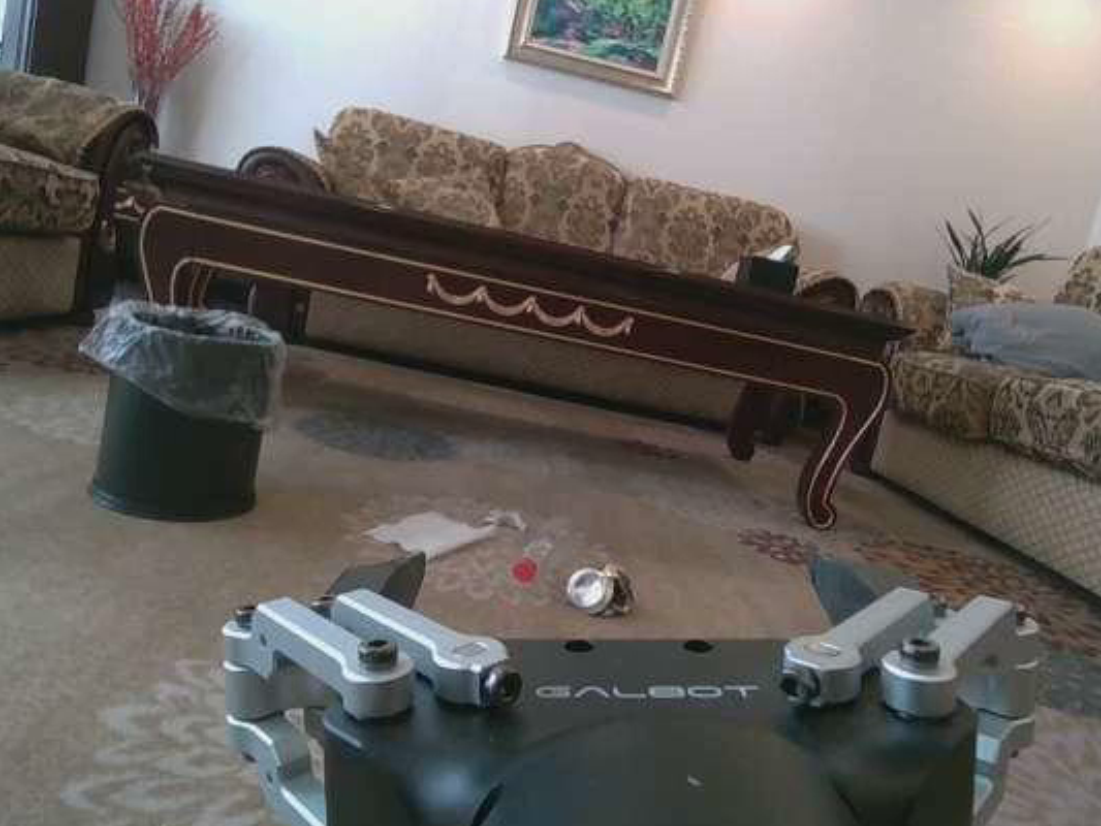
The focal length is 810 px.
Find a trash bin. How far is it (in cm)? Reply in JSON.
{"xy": [197, 372], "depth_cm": 108.2}
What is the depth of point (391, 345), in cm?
287.1
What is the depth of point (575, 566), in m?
1.275
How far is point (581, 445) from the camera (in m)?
2.239
